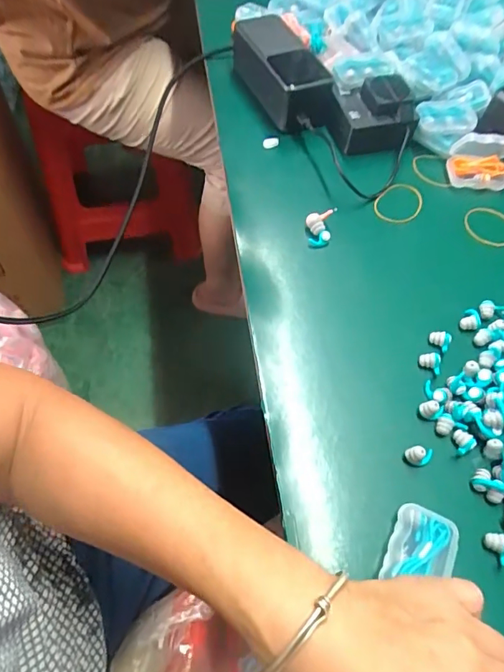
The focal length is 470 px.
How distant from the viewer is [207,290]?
3.771 feet

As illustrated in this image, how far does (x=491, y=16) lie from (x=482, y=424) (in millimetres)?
443

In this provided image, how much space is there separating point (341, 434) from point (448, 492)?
77 mm

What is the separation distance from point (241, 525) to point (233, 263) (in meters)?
0.85

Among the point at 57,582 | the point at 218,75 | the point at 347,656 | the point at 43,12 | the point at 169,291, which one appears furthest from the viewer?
the point at 169,291

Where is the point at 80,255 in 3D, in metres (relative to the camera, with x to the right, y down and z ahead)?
(-0.452, -0.212, 1.222)

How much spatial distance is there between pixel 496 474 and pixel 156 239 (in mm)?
1034

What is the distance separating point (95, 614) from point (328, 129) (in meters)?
0.47

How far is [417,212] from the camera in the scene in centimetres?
42.5

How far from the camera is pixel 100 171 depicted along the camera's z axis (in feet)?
4.70

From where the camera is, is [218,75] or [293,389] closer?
[293,389]

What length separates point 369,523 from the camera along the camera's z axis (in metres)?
0.29

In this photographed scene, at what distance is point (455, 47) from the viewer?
47.4 centimetres

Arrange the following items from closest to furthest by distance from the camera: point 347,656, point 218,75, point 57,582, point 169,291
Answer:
1. point 347,656
2. point 57,582
3. point 218,75
4. point 169,291

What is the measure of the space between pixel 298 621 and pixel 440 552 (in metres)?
0.11

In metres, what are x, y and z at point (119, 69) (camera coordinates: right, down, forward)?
(-0.204, -0.409, 0.720)

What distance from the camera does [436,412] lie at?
323 mm

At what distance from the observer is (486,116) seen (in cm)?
46.2

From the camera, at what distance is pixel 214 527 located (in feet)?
0.76

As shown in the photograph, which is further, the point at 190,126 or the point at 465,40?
the point at 190,126

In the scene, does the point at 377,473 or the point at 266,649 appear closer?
the point at 266,649

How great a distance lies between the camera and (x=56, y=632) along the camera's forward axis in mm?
317

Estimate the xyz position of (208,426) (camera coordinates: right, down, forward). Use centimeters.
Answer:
(-5.0, 10.2, 52.5)
